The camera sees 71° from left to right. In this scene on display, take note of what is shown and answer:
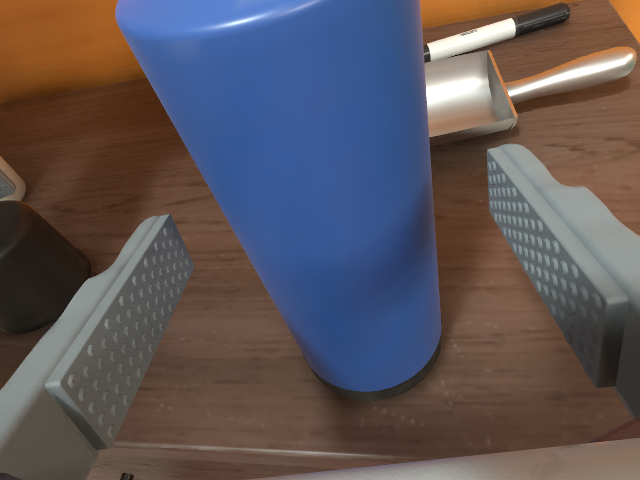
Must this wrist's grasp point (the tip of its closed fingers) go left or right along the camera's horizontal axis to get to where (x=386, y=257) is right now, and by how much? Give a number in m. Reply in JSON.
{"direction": "right", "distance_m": 0.019}

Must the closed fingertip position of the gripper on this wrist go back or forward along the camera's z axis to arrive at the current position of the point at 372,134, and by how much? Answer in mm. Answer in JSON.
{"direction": "back", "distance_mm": 33}

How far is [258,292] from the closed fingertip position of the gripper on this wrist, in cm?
15.7

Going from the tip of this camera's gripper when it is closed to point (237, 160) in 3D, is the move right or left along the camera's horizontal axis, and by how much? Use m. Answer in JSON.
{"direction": "left", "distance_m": 0.023}

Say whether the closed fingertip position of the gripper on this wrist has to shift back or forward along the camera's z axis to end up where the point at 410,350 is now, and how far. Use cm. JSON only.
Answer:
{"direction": "forward", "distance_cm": 5.2}

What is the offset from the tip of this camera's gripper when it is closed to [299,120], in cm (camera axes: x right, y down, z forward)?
(-0.7, -1.8, -4.3)

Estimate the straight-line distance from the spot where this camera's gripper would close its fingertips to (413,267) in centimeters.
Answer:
3.9

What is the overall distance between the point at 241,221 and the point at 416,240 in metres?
0.059

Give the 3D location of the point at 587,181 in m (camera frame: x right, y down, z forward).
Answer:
(0.170, -0.037, 0.287)

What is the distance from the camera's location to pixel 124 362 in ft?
0.359

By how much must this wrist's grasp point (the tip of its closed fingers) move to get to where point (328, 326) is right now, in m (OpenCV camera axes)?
(0.001, 0.042, 0.026)

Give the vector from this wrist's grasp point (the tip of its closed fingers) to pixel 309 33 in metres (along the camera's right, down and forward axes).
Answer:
(-0.005, -0.032, -0.056)

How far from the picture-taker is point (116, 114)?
50.1 cm

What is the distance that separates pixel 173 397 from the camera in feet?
0.839

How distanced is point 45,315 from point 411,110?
298 mm

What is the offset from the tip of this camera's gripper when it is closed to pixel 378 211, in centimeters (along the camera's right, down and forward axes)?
(1.4, 0.1, -1.5)

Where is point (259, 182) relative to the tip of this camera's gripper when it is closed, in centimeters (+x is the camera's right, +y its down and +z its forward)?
(-1.8, -0.6, -2.8)

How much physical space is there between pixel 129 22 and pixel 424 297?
137 millimetres

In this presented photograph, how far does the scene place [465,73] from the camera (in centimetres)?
35.0

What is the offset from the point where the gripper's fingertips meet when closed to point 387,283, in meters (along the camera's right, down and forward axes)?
(0.021, 0.024, 0.011)
